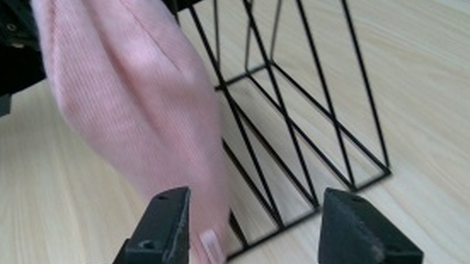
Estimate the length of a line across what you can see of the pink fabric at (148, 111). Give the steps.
Actual span ~ 6.9 cm
Opposite edges: (94, 148), (204, 74)
Span in the image = sqrt((204 - 94)**2 + (148 - 74)**2) = 133 px
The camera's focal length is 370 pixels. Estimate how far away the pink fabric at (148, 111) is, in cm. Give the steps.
Depth = focal length * actual span / span in the image = 370 * 6.9 / 133 = 19.2 cm
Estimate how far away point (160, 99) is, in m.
0.191
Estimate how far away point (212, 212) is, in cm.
23.4
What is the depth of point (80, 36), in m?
0.168
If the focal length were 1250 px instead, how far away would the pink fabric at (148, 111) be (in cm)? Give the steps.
Depth = focal length * actual span / span in the image = 1250 * 6.9 / 133 = 64.8 cm
